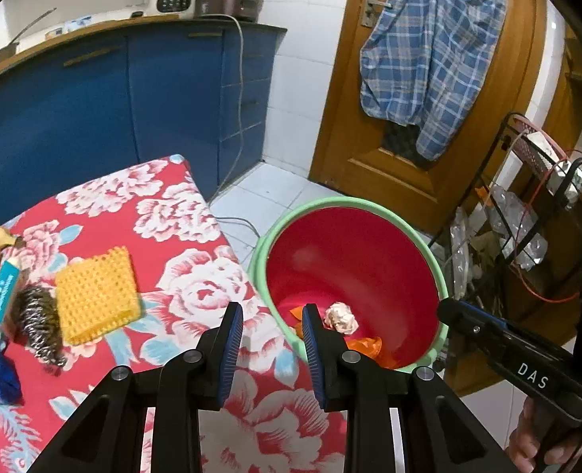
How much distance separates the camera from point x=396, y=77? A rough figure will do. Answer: roughly 79 cm
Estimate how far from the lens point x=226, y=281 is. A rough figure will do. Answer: roughly 21 cm
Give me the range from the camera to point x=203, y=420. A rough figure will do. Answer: roughly 12 cm
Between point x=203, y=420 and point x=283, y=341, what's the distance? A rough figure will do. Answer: roughly 9 cm
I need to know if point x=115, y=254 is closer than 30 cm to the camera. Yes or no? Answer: yes
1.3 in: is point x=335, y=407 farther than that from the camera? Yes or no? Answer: yes
